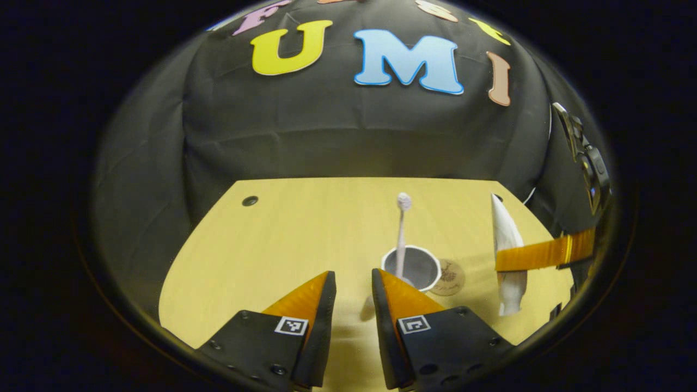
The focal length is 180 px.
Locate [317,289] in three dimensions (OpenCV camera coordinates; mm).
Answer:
(-23, 76, 111)

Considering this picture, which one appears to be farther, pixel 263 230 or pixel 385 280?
pixel 263 230

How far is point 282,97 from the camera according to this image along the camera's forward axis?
51.5cm

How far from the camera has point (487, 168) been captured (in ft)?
1.987

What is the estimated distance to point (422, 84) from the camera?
0.461 meters

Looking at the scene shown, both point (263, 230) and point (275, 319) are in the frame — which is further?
point (263, 230)

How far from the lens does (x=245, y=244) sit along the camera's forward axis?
1.183 feet

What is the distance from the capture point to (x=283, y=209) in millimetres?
476

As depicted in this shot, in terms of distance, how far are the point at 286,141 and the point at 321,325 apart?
2.246 feet

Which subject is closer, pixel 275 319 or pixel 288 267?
pixel 275 319

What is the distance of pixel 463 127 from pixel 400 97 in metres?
0.290

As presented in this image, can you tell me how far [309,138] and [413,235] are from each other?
0.523m

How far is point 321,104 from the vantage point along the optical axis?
0.541m

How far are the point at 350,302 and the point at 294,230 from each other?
0.775ft

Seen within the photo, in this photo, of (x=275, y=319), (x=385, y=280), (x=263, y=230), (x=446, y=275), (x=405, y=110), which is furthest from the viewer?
(x=405, y=110)

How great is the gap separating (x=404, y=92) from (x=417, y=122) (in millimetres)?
140

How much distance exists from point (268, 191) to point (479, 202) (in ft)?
2.402

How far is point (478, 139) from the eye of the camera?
0.537 metres

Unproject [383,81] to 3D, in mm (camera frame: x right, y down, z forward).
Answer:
(124, -477, 477)

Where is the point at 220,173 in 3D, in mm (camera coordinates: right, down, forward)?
(-635, -147, 686)

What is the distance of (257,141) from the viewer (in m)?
0.615

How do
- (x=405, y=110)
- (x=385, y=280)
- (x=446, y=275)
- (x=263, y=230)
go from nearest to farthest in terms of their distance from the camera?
(x=385, y=280) → (x=446, y=275) → (x=263, y=230) → (x=405, y=110)

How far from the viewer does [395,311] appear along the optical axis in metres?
0.081
